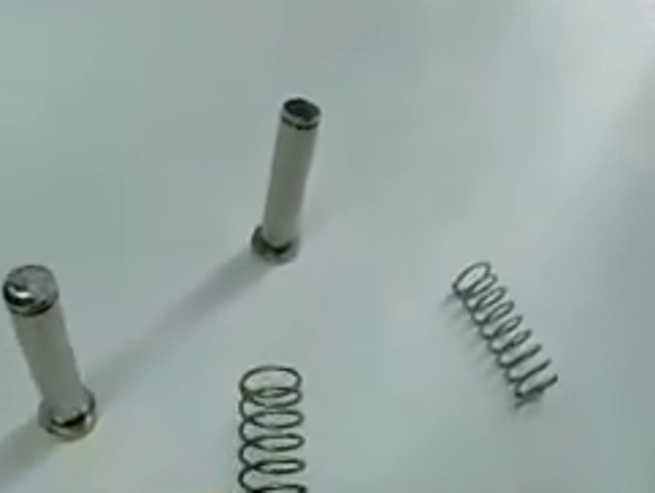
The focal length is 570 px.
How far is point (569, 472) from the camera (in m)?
0.154
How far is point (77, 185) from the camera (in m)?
0.211
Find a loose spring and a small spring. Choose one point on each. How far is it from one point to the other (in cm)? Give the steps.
Loose spring: at (504, 329), depth ≈ 18.7 cm
Small spring: at (274, 451), depth ≈ 15.0 cm
Offset in the image plane ≈ 8.4 cm
Depth offset = 18.7 − 15.0 = 3.7 cm
Distance = √(offset in the image plane² + depth offset²) = √(8.4² + 3.7²) = 9.2 cm
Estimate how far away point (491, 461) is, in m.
0.155
